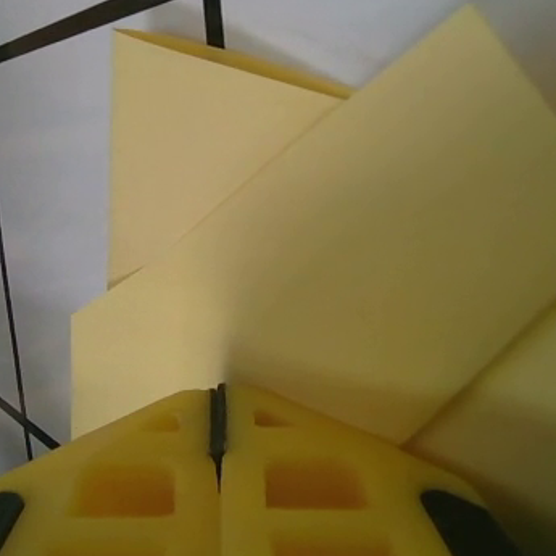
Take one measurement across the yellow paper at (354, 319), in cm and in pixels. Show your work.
Actual size ≈ 3.6 cm
Edge pixels: (245, 183), (429, 414)
Size in the image = sqrt((429 - 245)^2 + (414 - 183)^2) = 295 px
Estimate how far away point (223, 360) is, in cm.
9.5
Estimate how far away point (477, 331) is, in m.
0.065
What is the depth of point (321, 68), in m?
0.076
